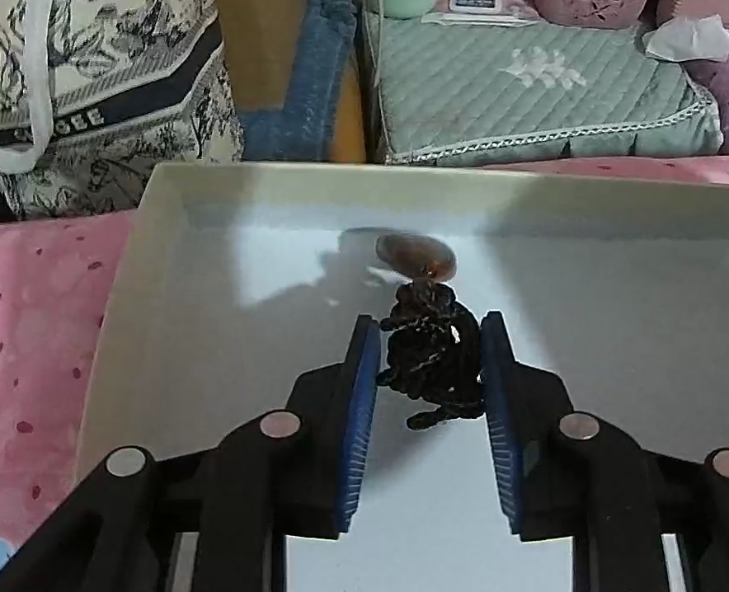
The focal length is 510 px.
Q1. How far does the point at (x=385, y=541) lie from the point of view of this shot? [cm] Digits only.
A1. 13.2

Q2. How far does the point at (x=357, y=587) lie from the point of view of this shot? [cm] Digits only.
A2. 12.7

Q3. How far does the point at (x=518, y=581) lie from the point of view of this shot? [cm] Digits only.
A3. 12.4

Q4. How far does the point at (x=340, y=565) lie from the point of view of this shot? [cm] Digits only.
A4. 13.0

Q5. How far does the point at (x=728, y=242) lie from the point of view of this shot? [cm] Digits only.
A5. 15.6

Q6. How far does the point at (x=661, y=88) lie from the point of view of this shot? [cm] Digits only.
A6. 56.9

